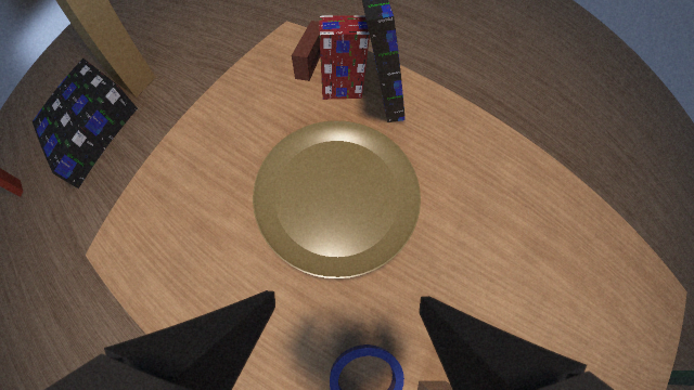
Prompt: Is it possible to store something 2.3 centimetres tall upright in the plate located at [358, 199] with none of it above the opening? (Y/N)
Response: N

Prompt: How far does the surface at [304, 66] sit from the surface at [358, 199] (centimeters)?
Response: 26.4

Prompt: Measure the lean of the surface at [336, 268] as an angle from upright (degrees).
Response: 67

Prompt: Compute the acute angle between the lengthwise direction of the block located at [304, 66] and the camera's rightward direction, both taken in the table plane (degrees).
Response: 77

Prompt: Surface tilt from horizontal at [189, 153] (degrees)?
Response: 0

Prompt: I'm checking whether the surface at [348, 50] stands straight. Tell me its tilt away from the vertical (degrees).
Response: 0

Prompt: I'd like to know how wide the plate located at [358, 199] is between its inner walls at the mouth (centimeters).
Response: 24.7

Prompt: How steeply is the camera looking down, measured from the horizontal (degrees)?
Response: 69

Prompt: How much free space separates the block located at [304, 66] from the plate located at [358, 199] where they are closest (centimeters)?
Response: 11.5

